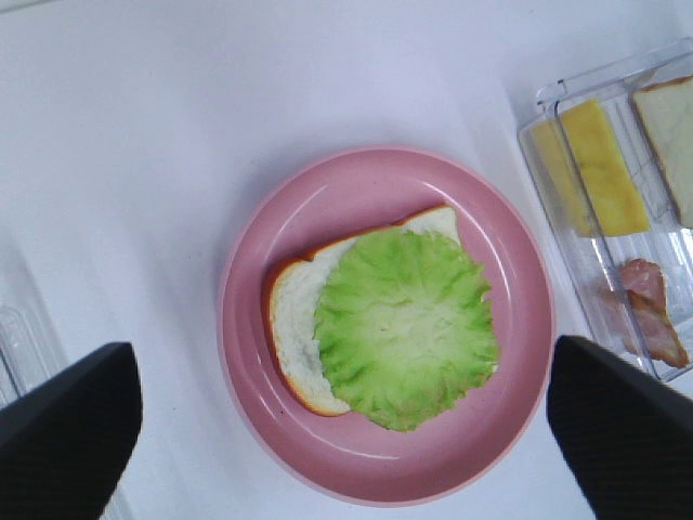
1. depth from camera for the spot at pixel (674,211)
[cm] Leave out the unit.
40
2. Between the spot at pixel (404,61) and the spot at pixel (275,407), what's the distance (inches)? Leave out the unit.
9
